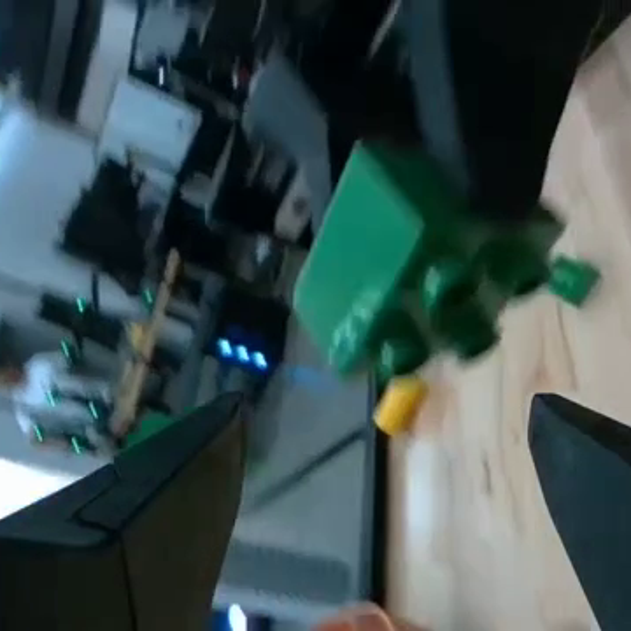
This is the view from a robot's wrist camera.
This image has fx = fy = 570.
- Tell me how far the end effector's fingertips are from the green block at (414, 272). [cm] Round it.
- around 4 centimeters
